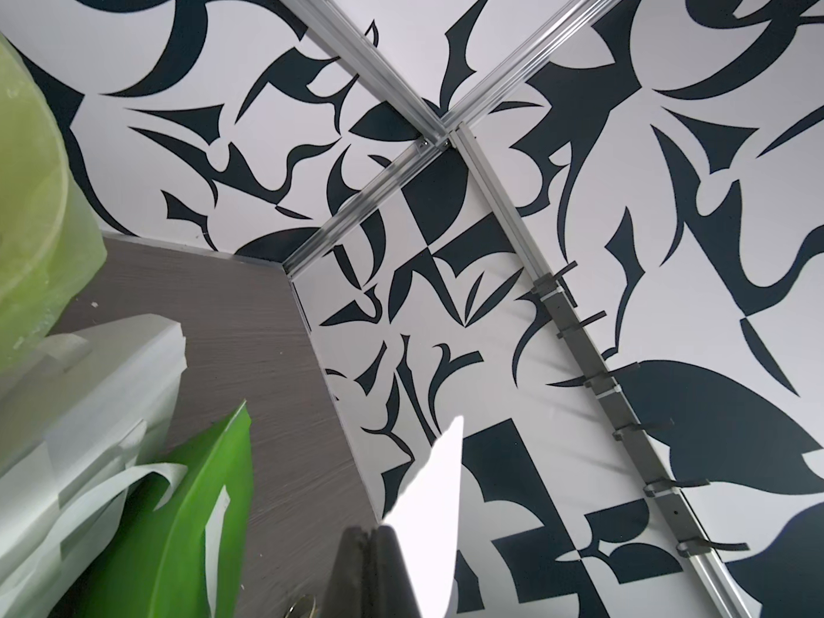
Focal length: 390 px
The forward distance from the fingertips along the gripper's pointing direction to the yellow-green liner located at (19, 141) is 7.4 inches.
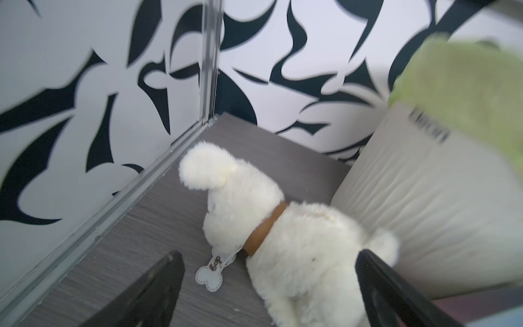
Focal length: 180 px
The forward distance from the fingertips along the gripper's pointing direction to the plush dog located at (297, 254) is 2.2 inches.
